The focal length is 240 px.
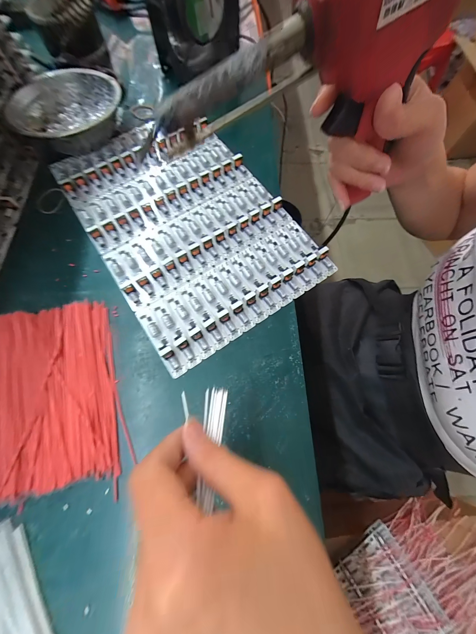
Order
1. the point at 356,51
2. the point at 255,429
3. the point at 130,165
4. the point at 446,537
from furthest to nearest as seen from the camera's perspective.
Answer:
the point at 446,537 > the point at 130,165 > the point at 255,429 > the point at 356,51

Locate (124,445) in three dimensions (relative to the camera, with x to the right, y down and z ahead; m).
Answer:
(-0.091, 0.103, 0.190)

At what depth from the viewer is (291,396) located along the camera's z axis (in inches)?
8.06

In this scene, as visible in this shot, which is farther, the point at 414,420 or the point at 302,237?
the point at 414,420

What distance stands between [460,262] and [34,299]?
40.8 cm

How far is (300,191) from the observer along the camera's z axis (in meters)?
1.359

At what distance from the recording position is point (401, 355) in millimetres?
304

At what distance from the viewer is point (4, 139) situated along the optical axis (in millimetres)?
278

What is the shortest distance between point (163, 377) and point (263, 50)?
0.221 meters

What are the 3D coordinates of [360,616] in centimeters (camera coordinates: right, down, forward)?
(19.2, 46.8, 37.0)

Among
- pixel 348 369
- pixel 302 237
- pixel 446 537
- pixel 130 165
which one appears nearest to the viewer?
pixel 302 237

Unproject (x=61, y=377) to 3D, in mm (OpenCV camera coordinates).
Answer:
(-147, 51, 198)

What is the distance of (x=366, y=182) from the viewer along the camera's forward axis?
199 mm

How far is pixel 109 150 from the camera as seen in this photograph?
0.291 m

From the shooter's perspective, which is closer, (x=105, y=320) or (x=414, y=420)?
(x=105, y=320)

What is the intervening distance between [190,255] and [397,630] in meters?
0.637

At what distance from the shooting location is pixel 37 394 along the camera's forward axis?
0.637ft

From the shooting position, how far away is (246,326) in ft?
0.738

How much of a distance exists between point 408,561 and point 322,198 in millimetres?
1209

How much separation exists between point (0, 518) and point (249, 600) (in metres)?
0.211

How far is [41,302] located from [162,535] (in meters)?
0.240

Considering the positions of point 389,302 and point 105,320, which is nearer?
point 105,320

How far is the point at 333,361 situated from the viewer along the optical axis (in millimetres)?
340
